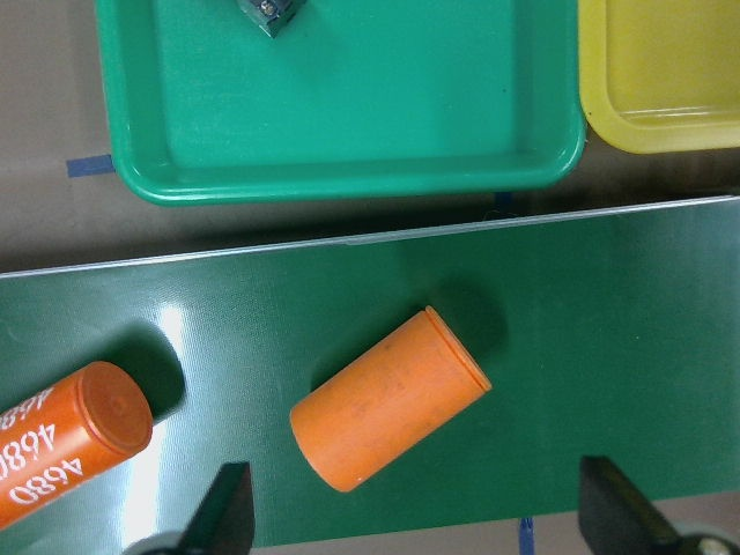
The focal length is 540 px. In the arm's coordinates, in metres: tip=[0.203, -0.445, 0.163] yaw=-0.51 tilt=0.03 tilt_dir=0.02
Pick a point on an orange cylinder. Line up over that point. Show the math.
Orange cylinder: pixel (417, 378)
Spot straight below the gripper: (396, 395)
Error right in the picture ≈ 0.009 m
Error up in the picture ≈ 0.008 m
Picture right, in the arm's axes = (cos(yaw), sin(yaw)) = (cos(-0.51), sin(-0.51)) = (0.873, -0.488)
Picture up, in the arm's axes = (-sin(yaw), cos(yaw)) = (0.488, 0.873)
Move = error right * picture right + error up * picture up = 0.009 * (0.873, -0.488) + 0.008 * (0.488, 0.873) = (0.012, 0.003) m
New position = tip + move = (0.203, -0.445) + (0.012, 0.003) = (0.215, -0.442) m
Length of the move = sqrt(0.012^2 + 0.003^2) = 0.012 m
Lined up before moving (within 0.02 m)? 0.012 < 0.02, so yes
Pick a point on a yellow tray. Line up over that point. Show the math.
Yellow tray: pixel (659, 58)
Spot straight below the gripper: (396, 395)
Error right in the picture ≈ 0.159 m
Error up in the picture ≈ 0.165 m
Picture right, in the arm's axes = (cos(yaw), sin(yaw)) = (cos(-0.51), sin(-0.51)) = (0.873, -0.488)
Picture up, in the arm's axes = (-sin(yaw), cos(yaw)) = (0.488, 0.873)
Move = error right * picture right + error up * picture up = 0.159 * (0.873, -0.488) + 0.165 * (0.488, 0.873) = (0.219, 0.066) m
New position = tip + move = (0.203, -0.445) + (0.219, 0.066) = (0.422, -0.379) m
Length of the move = sqrt(0.219^2 + 0.066^2) = 0.229 m
Lined up before moving (within 0.02 m)? 0.229 >= 0.02, so no
